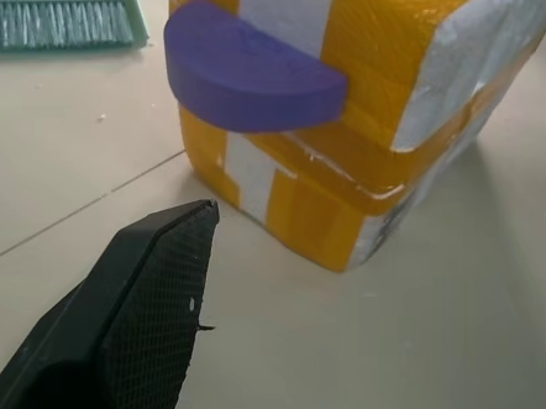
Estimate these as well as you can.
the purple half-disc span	78 millimetres
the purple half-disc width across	47 millimetres
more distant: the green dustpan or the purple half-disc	The green dustpan
